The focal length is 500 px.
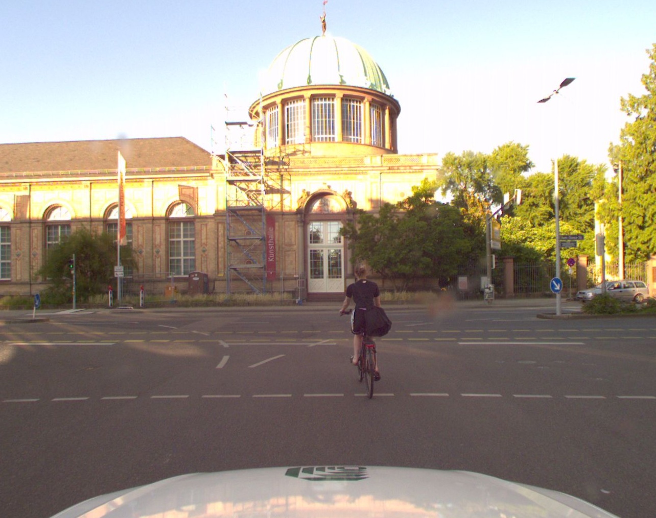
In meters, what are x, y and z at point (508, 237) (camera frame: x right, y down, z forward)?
(13.76, -1.56, 38.36)

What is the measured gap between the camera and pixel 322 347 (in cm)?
1171

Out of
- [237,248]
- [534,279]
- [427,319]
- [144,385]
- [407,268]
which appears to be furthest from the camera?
[534,279]

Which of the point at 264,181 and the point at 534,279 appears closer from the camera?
the point at 264,181

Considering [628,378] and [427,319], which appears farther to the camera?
[427,319]

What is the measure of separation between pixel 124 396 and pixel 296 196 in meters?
30.5

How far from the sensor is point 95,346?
12.6 metres

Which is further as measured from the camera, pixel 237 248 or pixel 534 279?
pixel 534 279

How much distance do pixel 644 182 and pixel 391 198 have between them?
19.0m

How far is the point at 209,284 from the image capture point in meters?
37.0

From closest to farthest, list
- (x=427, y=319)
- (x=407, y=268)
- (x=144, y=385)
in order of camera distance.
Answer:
1. (x=144, y=385)
2. (x=427, y=319)
3. (x=407, y=268)

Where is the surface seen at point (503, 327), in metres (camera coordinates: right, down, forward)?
(5.50, 2.16, 15.67)

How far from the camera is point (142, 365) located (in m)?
9.49

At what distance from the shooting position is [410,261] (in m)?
32.1

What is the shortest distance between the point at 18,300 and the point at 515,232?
1423 inches

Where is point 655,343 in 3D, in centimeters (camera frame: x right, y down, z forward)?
(784, 201, 1198)

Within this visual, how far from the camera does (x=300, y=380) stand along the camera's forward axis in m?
7.67

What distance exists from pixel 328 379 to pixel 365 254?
24.1 meters

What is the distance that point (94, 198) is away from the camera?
37730mm

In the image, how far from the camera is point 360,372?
7.83 m

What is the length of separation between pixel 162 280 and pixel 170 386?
103 feet

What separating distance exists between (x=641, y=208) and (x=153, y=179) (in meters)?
35.5

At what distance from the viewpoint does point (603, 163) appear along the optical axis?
222 feet
